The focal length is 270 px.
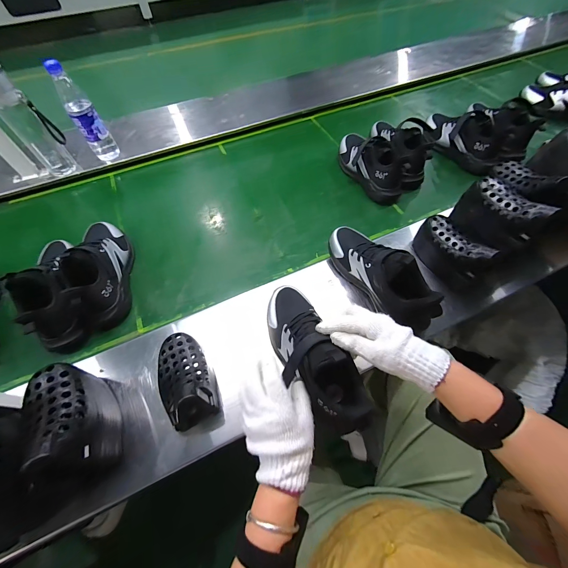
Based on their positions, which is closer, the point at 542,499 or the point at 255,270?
the point at 542,499

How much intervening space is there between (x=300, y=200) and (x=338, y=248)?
23.3 cm

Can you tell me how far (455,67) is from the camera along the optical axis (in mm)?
1064

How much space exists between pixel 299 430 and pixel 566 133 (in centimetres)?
73.8

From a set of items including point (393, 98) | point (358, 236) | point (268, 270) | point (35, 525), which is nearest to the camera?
point (35, 525)

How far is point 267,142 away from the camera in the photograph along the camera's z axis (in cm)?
84.0

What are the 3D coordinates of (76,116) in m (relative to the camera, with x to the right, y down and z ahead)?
(-0.536, -0.433, 0.689)

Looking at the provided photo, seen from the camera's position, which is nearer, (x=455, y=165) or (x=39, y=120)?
(x=39, y=120)

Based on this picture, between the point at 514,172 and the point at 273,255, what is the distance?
51.4 cm

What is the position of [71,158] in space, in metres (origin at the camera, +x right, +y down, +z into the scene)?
(-0.612, -0.361, 0.769)

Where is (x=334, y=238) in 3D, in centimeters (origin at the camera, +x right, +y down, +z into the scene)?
(10.6, -9.5, 55.4)

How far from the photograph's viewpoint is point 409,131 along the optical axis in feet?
2.283

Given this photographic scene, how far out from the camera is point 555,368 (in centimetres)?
79.4

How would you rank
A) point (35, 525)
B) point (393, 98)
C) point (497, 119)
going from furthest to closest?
point (393, 98)
point (497, 119)
point (35, 525)

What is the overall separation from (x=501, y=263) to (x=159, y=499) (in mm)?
1261

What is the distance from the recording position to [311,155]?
0.798m

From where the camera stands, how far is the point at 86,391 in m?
0.368

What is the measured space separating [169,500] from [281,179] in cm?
116.8

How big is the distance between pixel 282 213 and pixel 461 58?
41.80 inches

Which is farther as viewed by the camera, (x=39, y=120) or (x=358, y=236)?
(x=39, y=120)

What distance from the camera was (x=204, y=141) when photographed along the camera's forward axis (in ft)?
2.906

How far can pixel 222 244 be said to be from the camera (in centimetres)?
65.3

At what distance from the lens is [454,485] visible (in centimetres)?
44.4
